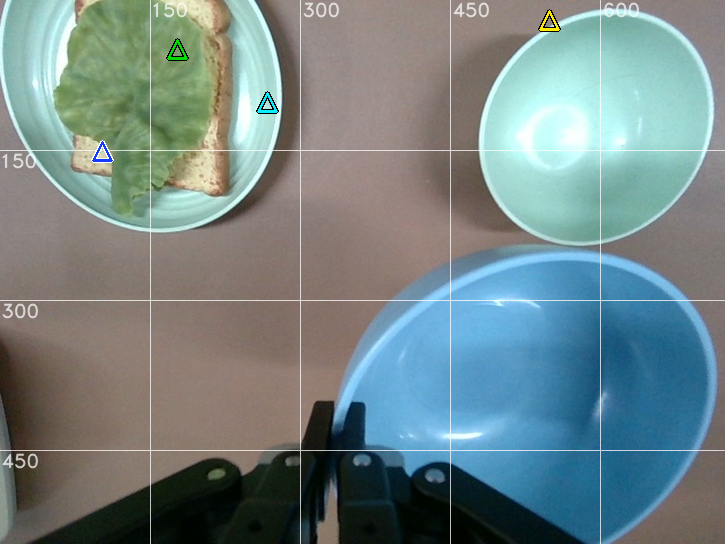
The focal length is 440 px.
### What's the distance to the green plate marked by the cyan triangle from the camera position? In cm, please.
30.9 centimeters

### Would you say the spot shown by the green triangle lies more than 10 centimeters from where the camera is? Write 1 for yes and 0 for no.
1

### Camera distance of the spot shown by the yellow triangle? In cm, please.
29.5 centimeters

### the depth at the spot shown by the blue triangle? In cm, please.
31.6 centimeters

